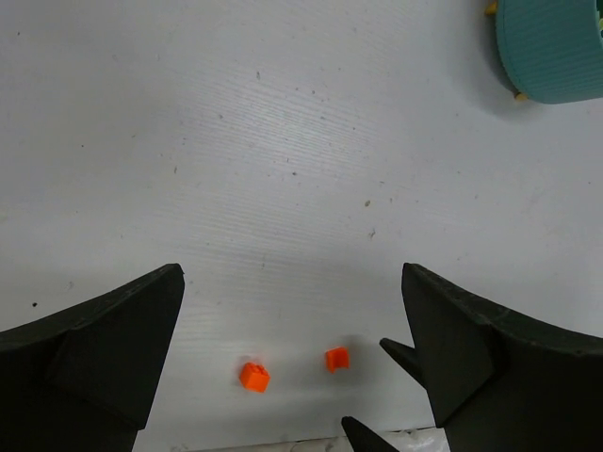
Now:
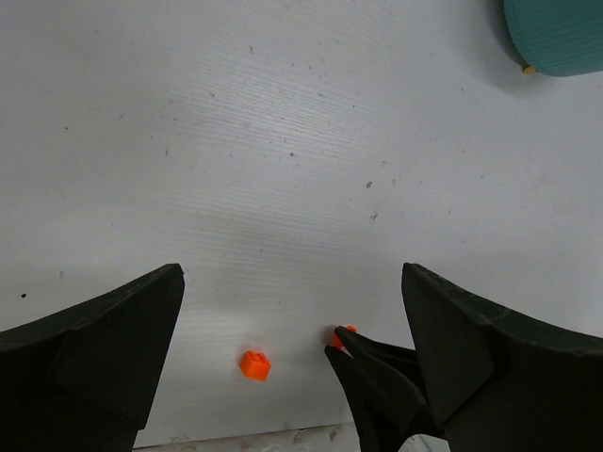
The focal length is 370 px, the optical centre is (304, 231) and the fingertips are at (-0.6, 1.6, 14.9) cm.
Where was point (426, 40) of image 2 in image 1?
[423, 67]
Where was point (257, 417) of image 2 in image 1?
[255, 429]
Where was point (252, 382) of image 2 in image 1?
[251, 394]
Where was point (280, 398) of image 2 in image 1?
[278, 410]
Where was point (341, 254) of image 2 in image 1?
[340, 270]
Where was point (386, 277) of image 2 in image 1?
[384, 293]
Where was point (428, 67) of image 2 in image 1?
[425, 93]
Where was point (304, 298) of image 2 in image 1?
[304, 311]
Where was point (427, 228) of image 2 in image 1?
[423, 246]
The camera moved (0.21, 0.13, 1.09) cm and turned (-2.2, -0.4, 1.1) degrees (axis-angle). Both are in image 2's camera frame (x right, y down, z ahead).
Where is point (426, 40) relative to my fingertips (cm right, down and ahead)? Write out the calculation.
Same point in image 1: (423, 67)
Lens distortion: small
Corrected for the turn = (423, 67) rotated by (2.2, 0.4, -1.1) degrees = (425, 47)
Shift in y = 47 - 40 = 7 px, too small to triangulate
Depth ≈ 30.0 cm
Right of the camera ≈ 10.0 cm
Down from the camera ≈ -15.7 cm
From the fingertips = (right, down, depth) - fingertips = (10.0, -15.7, 30.0) - (-0.6, 1.6, 14.9) = (10.6, -17.3, 15.1) cm
Would the fingertips close on that exact spot? no
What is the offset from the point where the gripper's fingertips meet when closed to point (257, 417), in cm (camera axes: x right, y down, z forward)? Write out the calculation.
Same point in image 1: (255, 429)
Lens distortion: small
Corrected for the turn = (255, 429) rotated by (2.2, 0.4, -1.1) degrees = (262, 412)
Shift in x = 262 - 257 = 5 px, too small to triangulate
Depth ≈ 28.3 cm
Right of the camera ≈ -3.6 cm
Down from the camera ≈ 14.4 cm
From the fingertips = (right, down, depth) - fingertips = (-3.6, 14.4, 28.3) - (-0.6, 1.6, 14.9) = (-3.0, 12.8, 13.4) cm
Would the fingertips close on that exact spot? no
